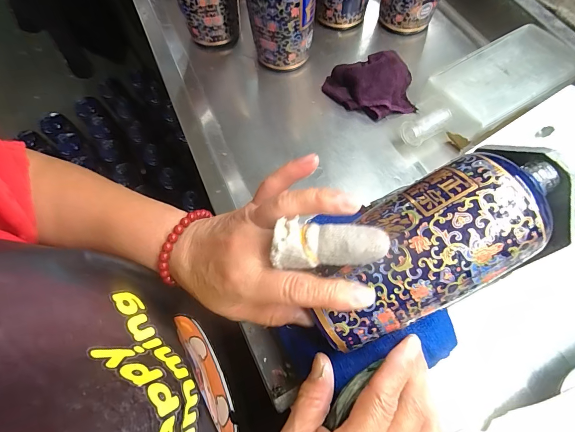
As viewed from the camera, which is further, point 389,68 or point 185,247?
point 389,68

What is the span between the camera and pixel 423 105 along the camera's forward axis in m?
0.406

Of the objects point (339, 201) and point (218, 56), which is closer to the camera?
point (339, 201)

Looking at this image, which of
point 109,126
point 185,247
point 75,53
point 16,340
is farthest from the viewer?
point 75,53

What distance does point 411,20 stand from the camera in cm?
43.8

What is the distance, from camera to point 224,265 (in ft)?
0.677

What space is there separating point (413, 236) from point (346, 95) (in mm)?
263

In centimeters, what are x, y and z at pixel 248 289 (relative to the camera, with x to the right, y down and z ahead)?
(-2.4, 4.6, 20.0)

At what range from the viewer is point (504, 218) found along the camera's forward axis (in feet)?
0.633

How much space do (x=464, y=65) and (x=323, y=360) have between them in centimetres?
36.6

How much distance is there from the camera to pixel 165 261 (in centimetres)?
24.5

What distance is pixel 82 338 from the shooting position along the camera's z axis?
0.177 meters

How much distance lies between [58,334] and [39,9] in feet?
4.431

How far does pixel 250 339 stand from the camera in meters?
0.284

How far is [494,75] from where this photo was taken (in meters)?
0.367

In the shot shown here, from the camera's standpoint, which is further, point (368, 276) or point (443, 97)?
point (443, 97)

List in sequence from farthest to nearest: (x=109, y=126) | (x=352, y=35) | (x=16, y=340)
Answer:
(x=109, y=126)
(x=352, y=35)
(x=16, y=340)

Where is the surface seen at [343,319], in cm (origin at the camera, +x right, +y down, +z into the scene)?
(3.6, 6.7, 20.7)

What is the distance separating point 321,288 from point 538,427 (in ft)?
0.726

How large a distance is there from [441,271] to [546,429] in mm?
176

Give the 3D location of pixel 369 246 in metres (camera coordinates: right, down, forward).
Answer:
(0.047, 0.017, 0.183)

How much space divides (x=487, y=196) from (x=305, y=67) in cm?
33.7

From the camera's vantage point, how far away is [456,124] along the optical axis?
1.158 feet
